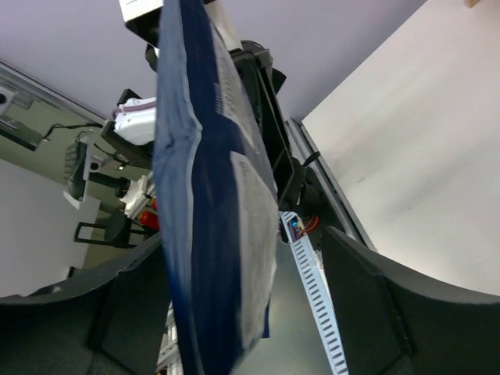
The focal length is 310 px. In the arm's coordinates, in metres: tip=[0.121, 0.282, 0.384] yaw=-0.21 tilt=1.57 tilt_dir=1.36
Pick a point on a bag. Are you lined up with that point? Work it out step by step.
Bag: at (216, 191)
Spot straight below the gripper: (483, 353)
Offset right in the picture ~ 0.044 m, ignoring height (the point only appears left of the landing spot because of the viewpoint)
Offset up in the picture ~ -0.033 m, ignoring height (the point only appears above the landing spot because of the viewpoint)
Picture right, in the arm's axes = (cos(yaw), sin(yaw)) = (cos(-0.21), sin(-0.21)) = (0.978, -0.208)
Picture up, in the arm's axes = (-sin(yaw), cos(yaw)) = (0.208, 0.978)
Move = offset right * picture right + offset up * picture up = 0.044 * (0.978, -0.208) + (-0.033) * (0.208, 0.978) = (0.036, -0.041) m
New position = tip + move = (0.121, 0.282) + (0.036, -0.041) = (0.157, 0.241) m
Length of the move = sqrt(0.036**2 + (-0.041)**2) = 0.055 m
Lined up (within 0.02 m)? 0.055 >= 0.02, so no
